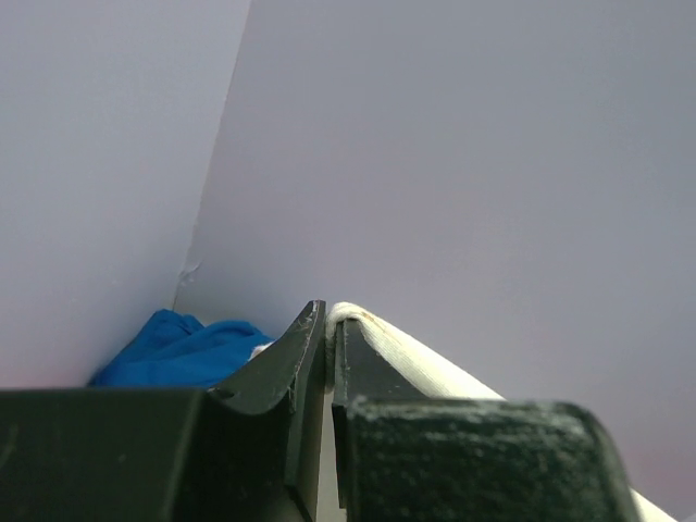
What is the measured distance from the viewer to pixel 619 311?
71.9 centimetres

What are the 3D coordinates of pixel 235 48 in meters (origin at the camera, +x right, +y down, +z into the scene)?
(-0.160, -0.315, 0.614)

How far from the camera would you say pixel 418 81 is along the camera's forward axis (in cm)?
60.9

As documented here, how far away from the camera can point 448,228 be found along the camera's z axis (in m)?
0.706

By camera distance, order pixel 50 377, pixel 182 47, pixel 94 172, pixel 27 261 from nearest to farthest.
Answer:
pixel 27 261, pixel 94 172, pixel 182 47, pixel 50 377

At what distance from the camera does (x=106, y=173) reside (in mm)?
455

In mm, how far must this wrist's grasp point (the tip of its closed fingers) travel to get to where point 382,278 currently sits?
629

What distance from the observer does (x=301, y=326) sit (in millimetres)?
118

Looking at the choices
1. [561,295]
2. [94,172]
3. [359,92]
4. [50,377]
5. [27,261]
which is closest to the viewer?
[27,261]

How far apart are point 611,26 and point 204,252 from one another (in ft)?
2.375

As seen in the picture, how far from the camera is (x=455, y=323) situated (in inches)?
31.08

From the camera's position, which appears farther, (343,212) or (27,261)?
(343,212)

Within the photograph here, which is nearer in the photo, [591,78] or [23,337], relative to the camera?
[23,337]

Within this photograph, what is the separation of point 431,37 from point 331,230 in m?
0.332

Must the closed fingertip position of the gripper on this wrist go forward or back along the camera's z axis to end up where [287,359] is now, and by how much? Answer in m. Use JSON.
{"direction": "back", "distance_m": 0.055}

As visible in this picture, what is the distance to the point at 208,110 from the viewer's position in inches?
24.45

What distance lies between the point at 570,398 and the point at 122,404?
93.9 centimetres

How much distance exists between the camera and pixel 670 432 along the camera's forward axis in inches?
32.08

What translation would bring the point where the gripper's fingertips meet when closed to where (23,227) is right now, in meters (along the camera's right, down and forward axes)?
(-0.281, -0.051, 0.225)

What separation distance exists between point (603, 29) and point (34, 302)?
740 mm

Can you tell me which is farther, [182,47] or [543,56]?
[543,56]

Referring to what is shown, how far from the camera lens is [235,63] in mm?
640

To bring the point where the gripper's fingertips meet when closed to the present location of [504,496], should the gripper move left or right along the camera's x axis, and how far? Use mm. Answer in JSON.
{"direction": "right", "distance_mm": 16}

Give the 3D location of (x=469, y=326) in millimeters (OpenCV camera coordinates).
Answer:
(228, 112, 788)

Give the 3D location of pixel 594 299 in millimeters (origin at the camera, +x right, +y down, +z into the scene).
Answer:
(420, 57, 717)

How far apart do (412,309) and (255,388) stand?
732 mm

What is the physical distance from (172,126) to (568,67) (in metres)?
0.527
